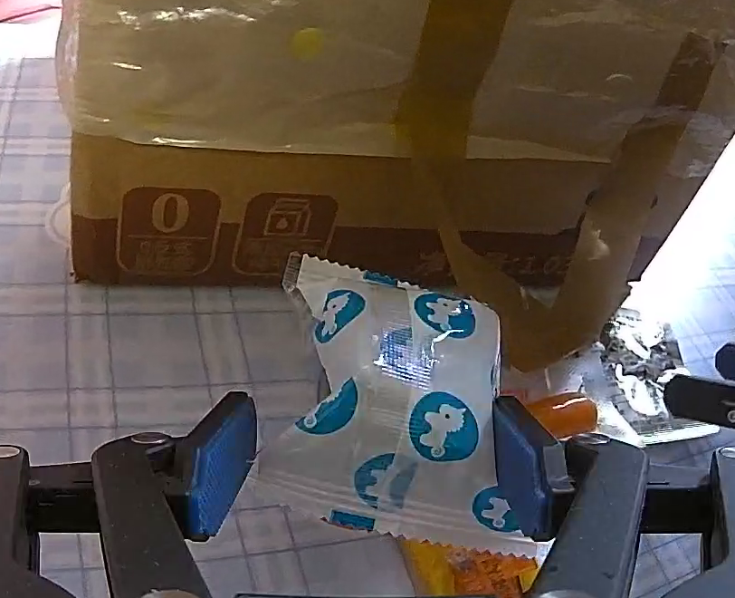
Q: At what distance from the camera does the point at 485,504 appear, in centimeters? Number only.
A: 13.7
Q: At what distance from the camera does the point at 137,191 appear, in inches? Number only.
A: 8.6
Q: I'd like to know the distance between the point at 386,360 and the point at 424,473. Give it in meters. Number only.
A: 0.027
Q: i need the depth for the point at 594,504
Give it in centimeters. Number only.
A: 8.2
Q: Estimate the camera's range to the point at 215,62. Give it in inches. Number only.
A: 7.5
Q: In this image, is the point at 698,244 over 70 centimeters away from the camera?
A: No
